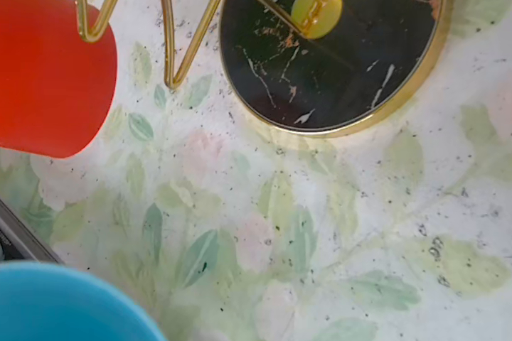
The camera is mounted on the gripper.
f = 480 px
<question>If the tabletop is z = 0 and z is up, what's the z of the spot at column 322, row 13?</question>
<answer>It's 0.020 m up.</answer>
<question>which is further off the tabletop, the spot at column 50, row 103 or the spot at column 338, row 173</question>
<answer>It's the spot at column 50, row 103.</answer>
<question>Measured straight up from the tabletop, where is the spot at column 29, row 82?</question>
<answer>It's 0.191 m up.</answer>
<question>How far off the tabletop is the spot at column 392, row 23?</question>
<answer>Its height is 0.020 m.</answer>
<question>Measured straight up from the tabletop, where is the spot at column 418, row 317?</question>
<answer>It's 0.000 m up.</answer>
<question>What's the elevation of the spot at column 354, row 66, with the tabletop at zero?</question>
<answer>Its height is 0.021 m.</answer>
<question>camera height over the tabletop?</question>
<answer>It's 0.314 m up.</answer>
